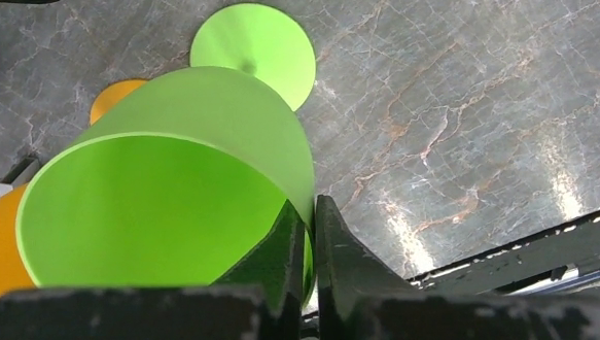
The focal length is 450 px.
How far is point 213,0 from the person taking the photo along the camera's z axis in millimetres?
247

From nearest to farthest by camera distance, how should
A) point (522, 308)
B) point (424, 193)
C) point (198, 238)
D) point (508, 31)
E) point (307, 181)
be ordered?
point (522, 308) < point (307, 181) < point (198, 238) < point (508, 31) < point (424, 193)

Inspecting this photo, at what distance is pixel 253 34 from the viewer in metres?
0.25

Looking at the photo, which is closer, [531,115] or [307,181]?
[307,181]

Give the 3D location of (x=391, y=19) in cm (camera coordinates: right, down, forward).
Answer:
(5.2, -8.6, 24.8)

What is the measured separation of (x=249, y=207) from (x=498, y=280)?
273 mm

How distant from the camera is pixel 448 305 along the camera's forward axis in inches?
1.30

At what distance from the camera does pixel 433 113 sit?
0.28 meters

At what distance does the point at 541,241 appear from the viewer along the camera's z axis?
339mm

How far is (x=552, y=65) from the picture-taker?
0.26m

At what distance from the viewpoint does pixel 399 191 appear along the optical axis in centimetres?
31.8

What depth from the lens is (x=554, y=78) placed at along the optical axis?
263 millimetres

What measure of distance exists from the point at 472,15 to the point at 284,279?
221 mm

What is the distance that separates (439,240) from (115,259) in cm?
25.8

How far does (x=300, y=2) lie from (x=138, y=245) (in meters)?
0.16

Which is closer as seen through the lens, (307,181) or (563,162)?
(307,181)

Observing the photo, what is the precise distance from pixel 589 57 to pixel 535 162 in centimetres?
7.7

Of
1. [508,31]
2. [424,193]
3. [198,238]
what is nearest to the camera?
[198,238]

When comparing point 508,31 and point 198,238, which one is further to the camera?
point 508,31

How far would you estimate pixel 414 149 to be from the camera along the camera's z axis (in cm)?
29.8

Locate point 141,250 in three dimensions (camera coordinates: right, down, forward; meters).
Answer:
(-0.055, 0.028, 0.159)

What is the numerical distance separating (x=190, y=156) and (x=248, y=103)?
0.05 meters

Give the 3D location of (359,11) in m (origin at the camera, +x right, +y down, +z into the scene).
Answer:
(0.034, -0.090, 0.246)
